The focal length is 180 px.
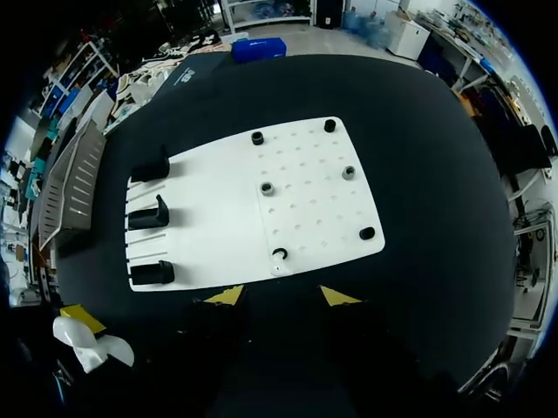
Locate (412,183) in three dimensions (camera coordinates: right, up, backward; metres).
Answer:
(0.153, 0.042, -0.174)

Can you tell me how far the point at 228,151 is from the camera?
0.186 meters

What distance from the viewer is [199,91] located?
0.232m

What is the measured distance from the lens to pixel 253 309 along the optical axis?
0.527 ft

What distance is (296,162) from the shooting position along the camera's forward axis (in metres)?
0.178

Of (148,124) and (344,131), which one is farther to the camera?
(148,124)

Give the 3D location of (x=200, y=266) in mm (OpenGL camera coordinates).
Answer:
(-81, -48, -164)

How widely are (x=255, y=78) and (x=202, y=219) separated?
0.230m

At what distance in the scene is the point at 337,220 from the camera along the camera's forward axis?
16.4 centimetres

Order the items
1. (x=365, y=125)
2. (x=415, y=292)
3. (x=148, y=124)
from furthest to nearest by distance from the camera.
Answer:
(x=148, y=124) → (x=365, y=125) → (x=415, y=292)

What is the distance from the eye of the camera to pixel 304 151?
0.180m

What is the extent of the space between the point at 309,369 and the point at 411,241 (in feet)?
0.572

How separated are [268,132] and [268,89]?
9.6cm

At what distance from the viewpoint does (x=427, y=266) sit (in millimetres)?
154

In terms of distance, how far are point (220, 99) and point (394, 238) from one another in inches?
11.49

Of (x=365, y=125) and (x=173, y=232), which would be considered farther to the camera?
(x=365, y=125)

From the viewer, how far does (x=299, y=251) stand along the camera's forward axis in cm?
16.1

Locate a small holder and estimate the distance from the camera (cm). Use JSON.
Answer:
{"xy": [279, 251], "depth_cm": 15.0}
